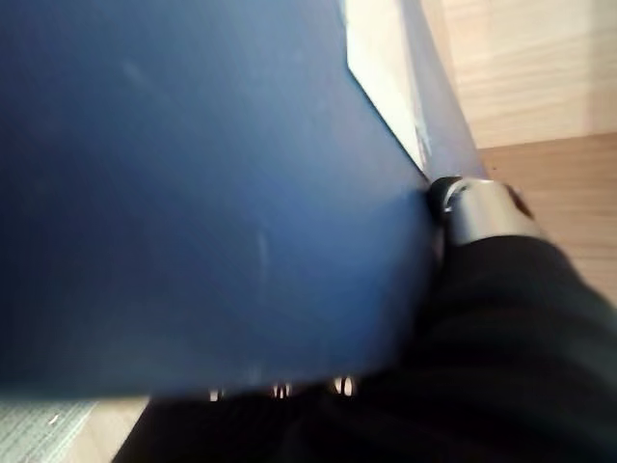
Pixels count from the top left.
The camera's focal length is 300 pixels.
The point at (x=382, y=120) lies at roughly 0.095m from the camera.
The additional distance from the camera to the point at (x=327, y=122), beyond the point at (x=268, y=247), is 0.023m.
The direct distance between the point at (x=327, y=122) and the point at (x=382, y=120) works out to 0.030m.
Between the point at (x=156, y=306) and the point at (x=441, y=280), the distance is 0.073m.
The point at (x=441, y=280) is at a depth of 0.086m.
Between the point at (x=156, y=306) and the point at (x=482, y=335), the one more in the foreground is the point at (x=156, y=306).
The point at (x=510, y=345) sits 0.057m from the camera.
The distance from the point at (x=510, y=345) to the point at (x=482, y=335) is 0.005m.
